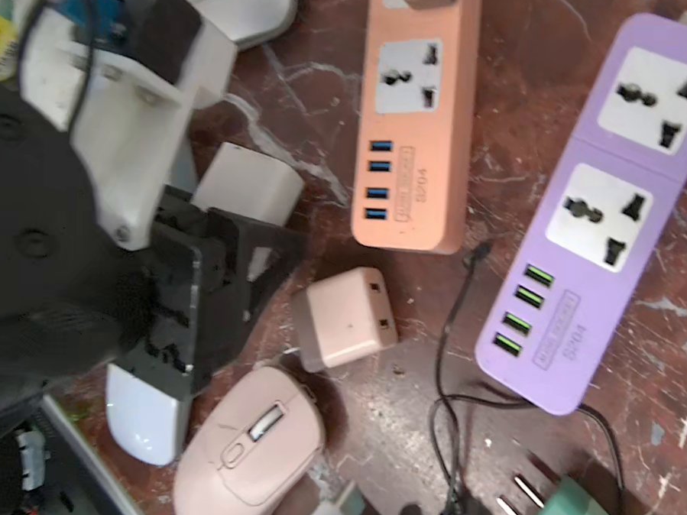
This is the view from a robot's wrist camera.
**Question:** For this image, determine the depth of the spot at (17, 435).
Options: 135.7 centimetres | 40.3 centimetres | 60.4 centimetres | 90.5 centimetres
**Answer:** 40.3 centimetres

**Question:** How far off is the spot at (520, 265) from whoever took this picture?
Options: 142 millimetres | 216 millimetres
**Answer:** 216 millimetres

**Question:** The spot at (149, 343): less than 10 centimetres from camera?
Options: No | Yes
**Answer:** No

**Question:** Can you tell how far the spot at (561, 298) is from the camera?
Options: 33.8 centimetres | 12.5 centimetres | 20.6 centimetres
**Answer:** 20.6 centimetres

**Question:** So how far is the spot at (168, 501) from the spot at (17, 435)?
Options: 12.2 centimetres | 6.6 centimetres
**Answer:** 12.2 centimetres

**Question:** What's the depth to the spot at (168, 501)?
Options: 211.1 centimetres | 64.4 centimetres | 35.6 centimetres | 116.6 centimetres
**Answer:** 35.6 centimetres

